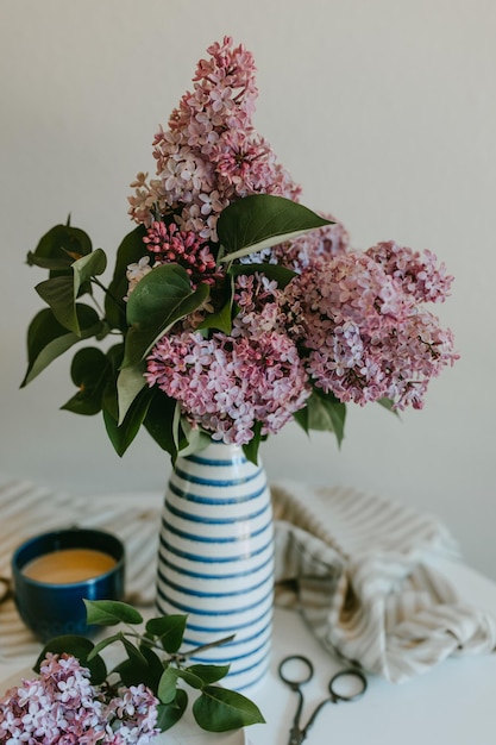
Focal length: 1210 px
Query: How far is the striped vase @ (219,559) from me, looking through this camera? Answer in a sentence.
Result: It's 0.980m away.
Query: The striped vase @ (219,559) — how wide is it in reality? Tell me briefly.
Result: Looks like 0.092m.
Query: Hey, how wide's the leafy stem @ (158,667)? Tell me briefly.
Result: Close to 0.082m.
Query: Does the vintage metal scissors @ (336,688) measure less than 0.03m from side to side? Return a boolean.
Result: false
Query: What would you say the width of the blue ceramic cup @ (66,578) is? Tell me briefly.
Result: Just about 0.101m.
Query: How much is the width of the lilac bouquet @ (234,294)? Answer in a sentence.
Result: I'd estimate 0.308m.
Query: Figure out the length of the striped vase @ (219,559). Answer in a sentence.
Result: I'd guess 0.199m.
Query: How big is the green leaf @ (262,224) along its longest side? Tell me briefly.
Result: Around 0.079m, longest side.
